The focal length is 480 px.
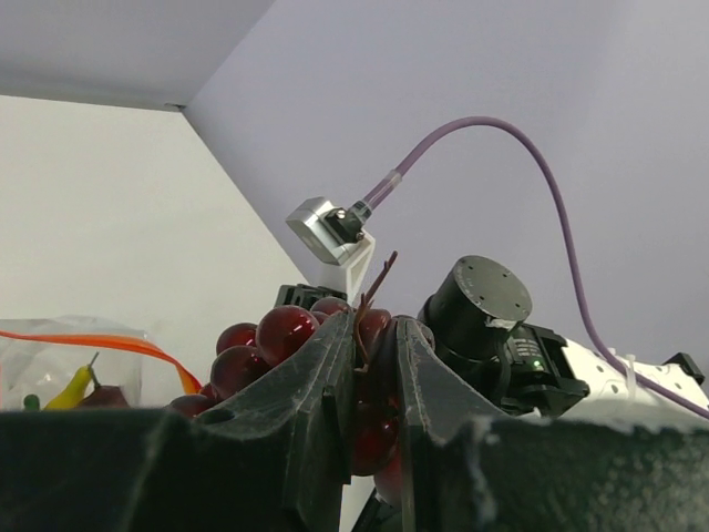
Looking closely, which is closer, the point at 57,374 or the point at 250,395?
the point at 250,395

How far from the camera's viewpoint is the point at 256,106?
88.3 cm

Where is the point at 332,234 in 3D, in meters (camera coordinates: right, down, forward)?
(-0.013, -0.020, 0.306)

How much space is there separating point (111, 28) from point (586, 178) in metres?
0.715

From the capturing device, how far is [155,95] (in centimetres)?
86.4

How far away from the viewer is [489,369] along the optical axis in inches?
12.72

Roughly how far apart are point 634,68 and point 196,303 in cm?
69.6

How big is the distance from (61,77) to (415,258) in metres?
0.589

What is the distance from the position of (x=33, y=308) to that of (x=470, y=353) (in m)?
0.433

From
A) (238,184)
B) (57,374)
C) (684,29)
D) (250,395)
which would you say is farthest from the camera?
(238,184)

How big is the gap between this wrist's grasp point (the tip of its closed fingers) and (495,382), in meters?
0.208

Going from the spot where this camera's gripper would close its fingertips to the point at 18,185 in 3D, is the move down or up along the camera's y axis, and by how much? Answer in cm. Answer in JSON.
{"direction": "up", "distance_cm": 10.8}

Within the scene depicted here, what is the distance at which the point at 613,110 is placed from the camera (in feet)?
2.234

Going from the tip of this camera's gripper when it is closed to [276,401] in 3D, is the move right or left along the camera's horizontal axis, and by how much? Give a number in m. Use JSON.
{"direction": "left", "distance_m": 0.020}

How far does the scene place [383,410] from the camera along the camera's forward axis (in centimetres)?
12.6

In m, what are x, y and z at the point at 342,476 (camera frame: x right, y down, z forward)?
(-0.002, 0.047, 0.108)

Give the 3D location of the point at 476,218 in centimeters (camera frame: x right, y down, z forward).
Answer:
(20.2, -7.7, 77.7)

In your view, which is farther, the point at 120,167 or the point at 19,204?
the point at 120,167

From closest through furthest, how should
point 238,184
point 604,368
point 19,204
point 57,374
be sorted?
point 604,368, point 57,374, point 19,204, point 238,184

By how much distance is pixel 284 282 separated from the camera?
32.60 inches

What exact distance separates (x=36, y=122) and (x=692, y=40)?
0.883 m

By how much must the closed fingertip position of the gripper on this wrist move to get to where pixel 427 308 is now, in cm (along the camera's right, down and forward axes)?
(4.2, 1.0, 16.9)

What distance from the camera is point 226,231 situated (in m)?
0.794

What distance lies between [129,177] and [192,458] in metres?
0.743

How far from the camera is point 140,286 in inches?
23.76

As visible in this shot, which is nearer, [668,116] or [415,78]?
[668,116]

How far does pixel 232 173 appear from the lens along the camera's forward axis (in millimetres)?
925
